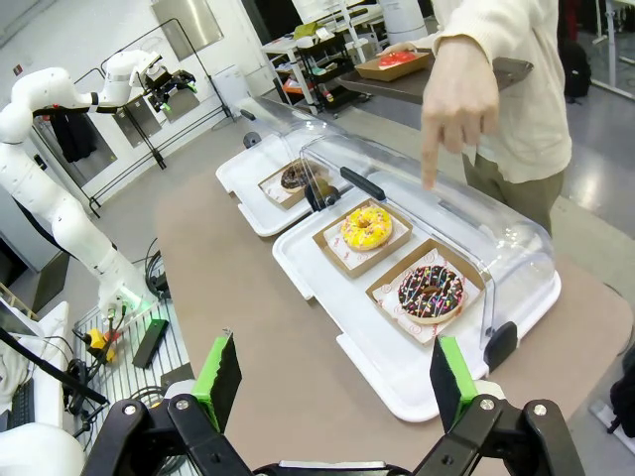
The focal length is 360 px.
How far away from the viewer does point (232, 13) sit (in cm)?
343.5

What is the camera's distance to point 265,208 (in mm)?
844

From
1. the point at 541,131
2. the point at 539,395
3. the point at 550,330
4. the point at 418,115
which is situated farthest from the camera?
the point at 418,115

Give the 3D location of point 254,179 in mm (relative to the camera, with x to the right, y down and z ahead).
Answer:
(-175, -182, 971)

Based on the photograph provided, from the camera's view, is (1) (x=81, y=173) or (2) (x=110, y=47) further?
(1) (x=81, y=173)

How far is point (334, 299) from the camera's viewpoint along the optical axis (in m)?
0.58

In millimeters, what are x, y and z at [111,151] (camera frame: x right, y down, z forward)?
(-2420, -1113, 3640)

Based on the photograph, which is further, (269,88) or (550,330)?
(269,88)

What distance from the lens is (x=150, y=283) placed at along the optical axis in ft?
3.35

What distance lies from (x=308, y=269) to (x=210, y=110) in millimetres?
3900

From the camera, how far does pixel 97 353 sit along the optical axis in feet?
2.85

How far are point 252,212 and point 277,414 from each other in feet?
1.65

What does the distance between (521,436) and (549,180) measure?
0.76 meters

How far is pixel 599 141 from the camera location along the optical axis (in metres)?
1.75

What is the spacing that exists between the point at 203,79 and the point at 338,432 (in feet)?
13.66

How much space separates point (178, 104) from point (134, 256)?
209.8cm

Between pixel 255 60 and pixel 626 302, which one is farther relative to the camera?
pixel 255 60

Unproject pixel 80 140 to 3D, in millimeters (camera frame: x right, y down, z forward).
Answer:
(-2709, -1209, 3360)

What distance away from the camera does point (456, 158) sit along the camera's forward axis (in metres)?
2.10

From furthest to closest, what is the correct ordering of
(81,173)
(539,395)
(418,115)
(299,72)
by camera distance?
(81,173)
(299,72)
(418,115)
(539,395)

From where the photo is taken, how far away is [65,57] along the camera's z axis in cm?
278.3

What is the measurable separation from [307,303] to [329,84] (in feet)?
9.65

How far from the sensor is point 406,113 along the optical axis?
274.9cm
